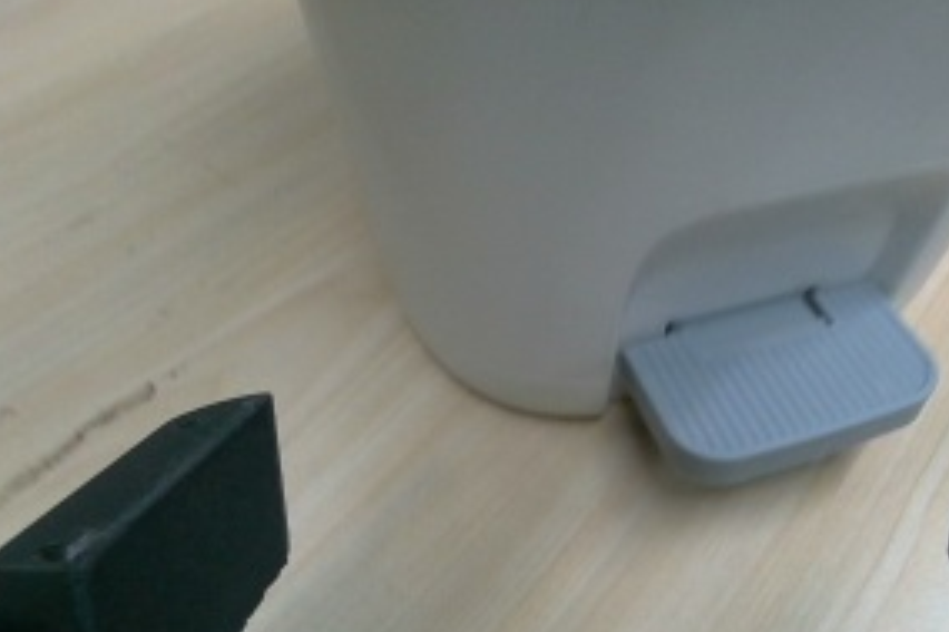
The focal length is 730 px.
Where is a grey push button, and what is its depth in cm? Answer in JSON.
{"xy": [773, 382], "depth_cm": 16.7}
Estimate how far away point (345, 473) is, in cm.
18.7
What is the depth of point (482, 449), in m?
0.191
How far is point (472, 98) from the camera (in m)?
0.119
